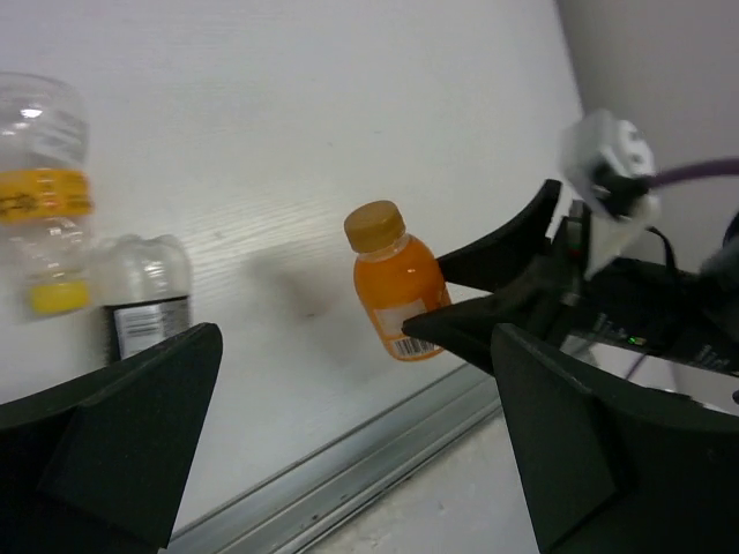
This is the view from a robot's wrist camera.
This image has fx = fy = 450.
**What distance separates the black label from the camera? Tell me briefly. If it isn't there, say N/A.**
Somewhere near 29.1 cm.

**Checking: how far is the yellow label from my camera right now? Tell me briefly. If it isn't there, say N/A.**
26.9 cm, roughly.

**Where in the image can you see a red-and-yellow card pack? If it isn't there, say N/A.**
N/A

**Please determine whether the spot at pixel (629, 439) is closer to the camera than the spot at pixel (187, 32). Yes or no?**
Yes.

